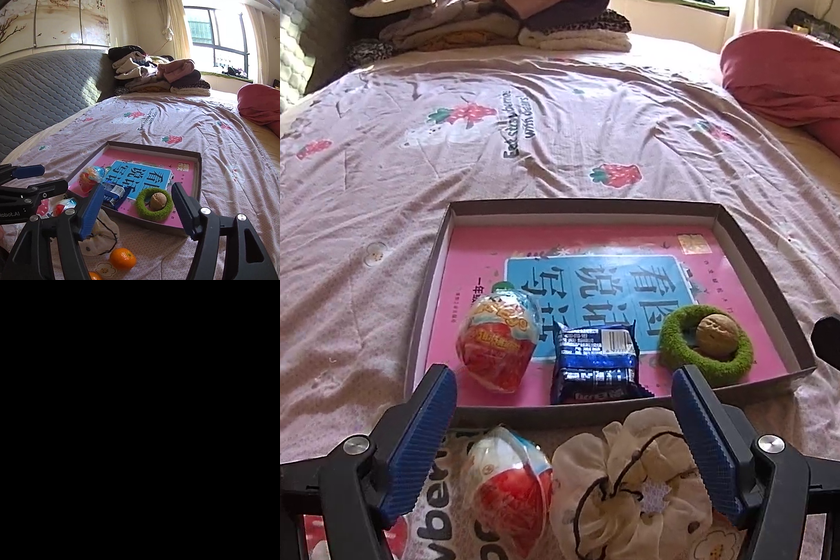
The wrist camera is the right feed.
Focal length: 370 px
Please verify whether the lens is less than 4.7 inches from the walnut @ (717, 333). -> No
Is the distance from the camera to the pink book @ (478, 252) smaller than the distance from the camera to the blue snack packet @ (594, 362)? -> No
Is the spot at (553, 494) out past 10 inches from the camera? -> No
